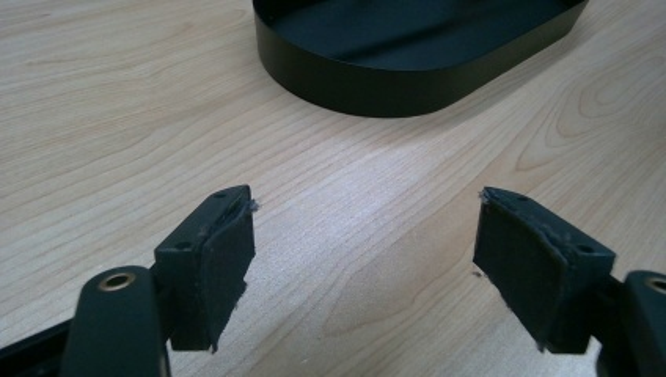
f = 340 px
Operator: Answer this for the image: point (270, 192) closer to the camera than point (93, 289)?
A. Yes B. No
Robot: B
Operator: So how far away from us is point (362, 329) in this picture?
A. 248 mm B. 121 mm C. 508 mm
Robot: B
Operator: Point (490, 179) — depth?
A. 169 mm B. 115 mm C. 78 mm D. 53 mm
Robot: A
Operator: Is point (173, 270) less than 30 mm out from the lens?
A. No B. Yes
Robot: A
